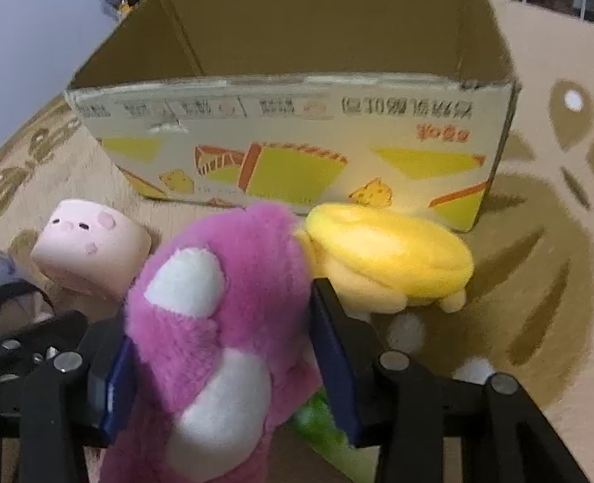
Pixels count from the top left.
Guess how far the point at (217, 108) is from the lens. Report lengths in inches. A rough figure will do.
about 7 inches
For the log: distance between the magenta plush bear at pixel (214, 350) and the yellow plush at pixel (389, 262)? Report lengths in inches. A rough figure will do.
about 3 inches
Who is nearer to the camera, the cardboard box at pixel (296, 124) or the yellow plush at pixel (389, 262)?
the yellow plush
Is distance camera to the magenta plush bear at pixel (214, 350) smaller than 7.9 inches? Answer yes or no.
yes
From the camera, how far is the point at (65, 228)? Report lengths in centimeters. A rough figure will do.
about 22 centimeters
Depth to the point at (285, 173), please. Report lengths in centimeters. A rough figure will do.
about 21 centimeters
